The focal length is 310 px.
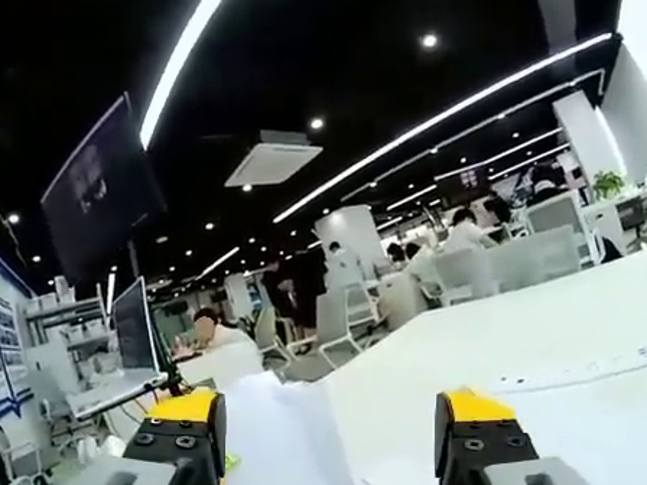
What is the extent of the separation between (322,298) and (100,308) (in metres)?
3.843

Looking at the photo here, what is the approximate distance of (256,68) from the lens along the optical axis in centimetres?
241.2

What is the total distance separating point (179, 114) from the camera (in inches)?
103.42

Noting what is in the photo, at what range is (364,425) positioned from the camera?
42.1 cm

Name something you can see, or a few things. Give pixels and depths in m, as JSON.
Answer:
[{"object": "dark hanging screen", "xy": [98, 191], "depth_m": 0.685}, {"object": "thin pale strip", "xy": [575, 371], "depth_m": 0.286}]

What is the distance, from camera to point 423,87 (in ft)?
10.893

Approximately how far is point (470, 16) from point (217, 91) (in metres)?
2.576

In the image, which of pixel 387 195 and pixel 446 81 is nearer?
pixel 446 81

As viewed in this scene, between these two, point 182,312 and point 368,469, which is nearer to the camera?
point 368,469

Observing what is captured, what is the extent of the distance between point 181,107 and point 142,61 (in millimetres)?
759

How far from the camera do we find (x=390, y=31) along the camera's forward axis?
7.556 ft

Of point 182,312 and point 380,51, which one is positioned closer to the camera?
point 380,51

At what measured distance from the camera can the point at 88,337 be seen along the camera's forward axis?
3576 mm

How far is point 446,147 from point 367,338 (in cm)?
370.3

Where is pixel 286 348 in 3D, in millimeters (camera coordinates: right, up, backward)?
(-330, -938, -2581)

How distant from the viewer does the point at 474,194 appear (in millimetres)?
2778

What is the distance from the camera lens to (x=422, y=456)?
28.3cm

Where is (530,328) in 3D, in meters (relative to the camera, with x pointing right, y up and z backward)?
(0.436, -0.175, -0.517)
